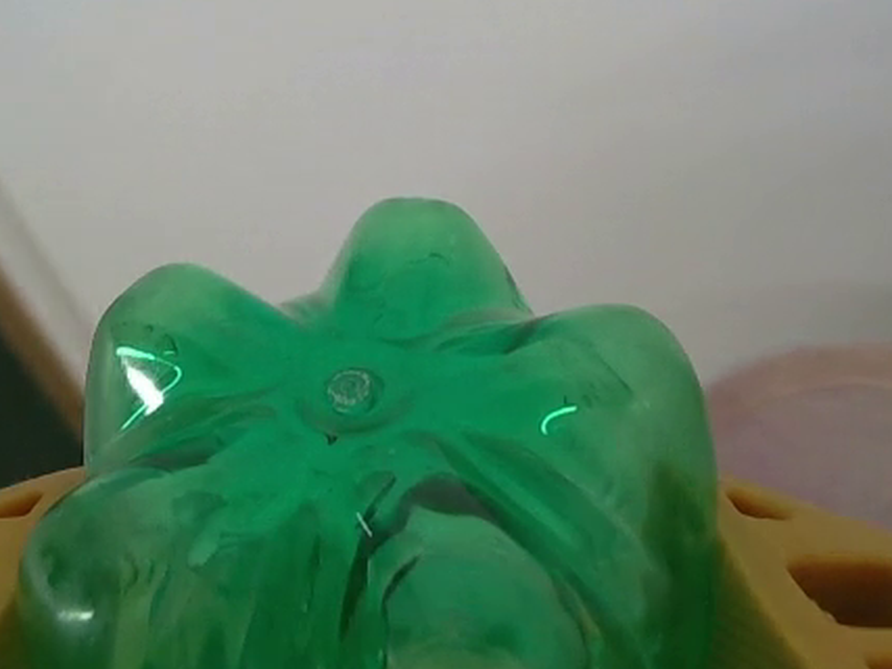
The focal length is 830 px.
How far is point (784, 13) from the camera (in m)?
0.44
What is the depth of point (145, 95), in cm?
61.5
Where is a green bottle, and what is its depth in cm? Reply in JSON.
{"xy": [389, 496], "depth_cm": 6.5}
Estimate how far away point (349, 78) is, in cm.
54.9
